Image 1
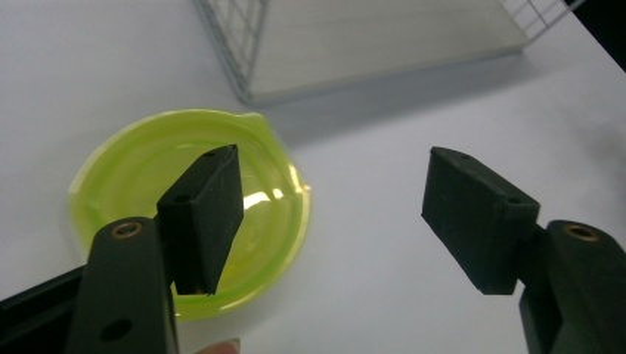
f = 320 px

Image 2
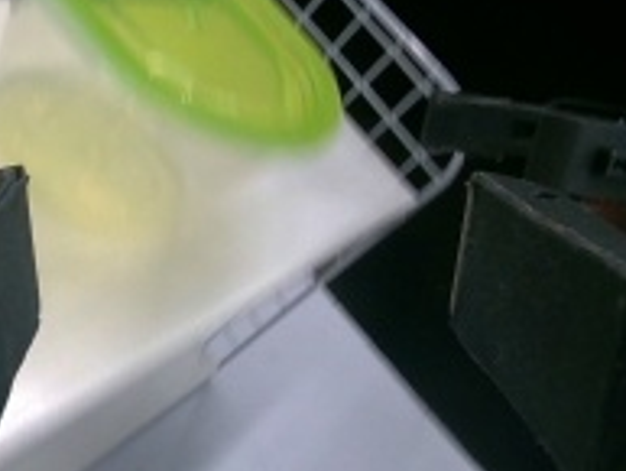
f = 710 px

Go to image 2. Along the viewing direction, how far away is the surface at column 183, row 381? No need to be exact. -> The camera is 44 centimeters from the surface at column 183, row 381.
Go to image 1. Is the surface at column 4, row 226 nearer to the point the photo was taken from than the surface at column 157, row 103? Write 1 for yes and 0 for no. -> 1
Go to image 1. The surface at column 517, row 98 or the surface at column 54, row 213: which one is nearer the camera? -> Going with the surface at column 54, row 213.
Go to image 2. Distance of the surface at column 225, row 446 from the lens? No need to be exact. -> The camera is 45 centimeters from the surface at column 225, row 446.
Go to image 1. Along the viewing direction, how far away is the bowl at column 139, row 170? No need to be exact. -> I'd estimate 17 centimeters.
